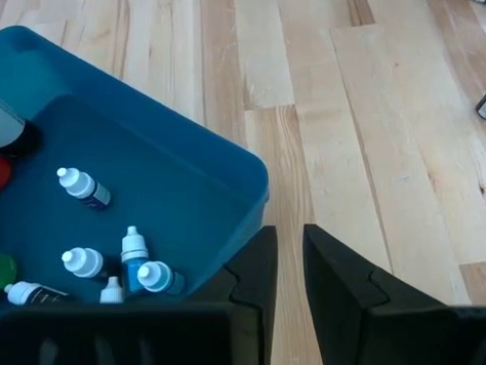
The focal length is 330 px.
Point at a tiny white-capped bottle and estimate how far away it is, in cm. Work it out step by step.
Location: (82, 187)
Opposite edges: (76, 197), (89, 177)
Apparent size = sqrt((89 - 76)**2 + (197 - 177)**2) = 24 px
Real size ~ 1.7 cm
Depth = focal length * real size / apparent size = 330 * 1.7 / 24 = 23.4 cm
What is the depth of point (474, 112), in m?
0.26
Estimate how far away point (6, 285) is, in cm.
22.8
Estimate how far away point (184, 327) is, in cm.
3.5
